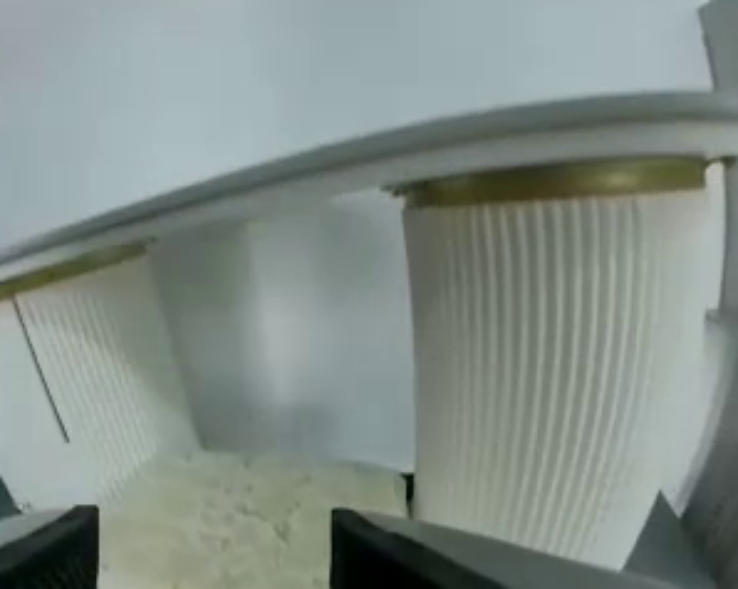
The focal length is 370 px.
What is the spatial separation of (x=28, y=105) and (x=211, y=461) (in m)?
1.080

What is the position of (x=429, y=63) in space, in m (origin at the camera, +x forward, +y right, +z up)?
(0.702, 0.141, 0.431)

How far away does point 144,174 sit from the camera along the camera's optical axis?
752mm

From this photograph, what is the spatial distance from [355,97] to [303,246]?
31.0 centimetres

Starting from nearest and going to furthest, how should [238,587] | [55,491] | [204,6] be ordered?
[238,587] → [55,491] → [204,6]

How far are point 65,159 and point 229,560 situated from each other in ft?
3.310

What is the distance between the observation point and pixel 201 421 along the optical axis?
0.905 meters

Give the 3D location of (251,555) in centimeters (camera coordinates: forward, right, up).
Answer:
(31.8, -9.7, -26.5)

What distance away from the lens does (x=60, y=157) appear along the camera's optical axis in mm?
733

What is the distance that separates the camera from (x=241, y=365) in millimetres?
860

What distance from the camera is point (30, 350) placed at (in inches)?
13.98

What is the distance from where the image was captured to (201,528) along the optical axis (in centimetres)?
34.7

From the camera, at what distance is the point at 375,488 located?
433 mm

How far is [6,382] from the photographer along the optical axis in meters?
0.351

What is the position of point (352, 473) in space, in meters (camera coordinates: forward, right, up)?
(0.460, -0.009, -0.224)

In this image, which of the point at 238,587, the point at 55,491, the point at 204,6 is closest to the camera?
the point at 238,587

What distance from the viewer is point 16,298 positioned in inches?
13.16

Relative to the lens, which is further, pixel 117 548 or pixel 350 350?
pixel 350 350

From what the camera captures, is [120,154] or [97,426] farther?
[120,154]

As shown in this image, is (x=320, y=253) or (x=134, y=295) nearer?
(x=134, y=295)

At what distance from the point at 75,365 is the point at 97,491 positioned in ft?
0.714

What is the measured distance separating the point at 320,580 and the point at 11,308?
49.5 cm

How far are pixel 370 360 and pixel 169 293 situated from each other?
1.624ft
